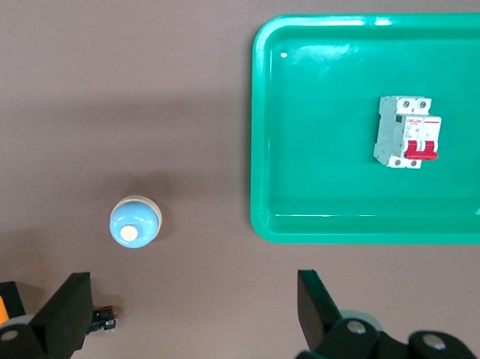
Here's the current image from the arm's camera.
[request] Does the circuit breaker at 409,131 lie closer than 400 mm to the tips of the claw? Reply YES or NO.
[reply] YES.
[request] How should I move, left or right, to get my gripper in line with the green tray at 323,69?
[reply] right
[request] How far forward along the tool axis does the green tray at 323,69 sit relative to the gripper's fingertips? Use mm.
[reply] 258
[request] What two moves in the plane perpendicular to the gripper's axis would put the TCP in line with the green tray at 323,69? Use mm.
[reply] right: 136, up: 122
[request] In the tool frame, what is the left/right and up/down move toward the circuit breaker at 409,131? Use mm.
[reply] right: 207, up: 55
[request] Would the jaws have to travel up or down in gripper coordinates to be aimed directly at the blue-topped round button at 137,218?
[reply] down
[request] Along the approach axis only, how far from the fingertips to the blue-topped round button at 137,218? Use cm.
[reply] 25.5
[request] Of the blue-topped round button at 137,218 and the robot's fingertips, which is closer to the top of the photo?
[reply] The blue-topped round button at 137,218.
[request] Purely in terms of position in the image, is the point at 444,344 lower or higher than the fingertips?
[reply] Lower.
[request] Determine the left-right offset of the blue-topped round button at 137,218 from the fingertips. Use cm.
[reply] left: 8.2
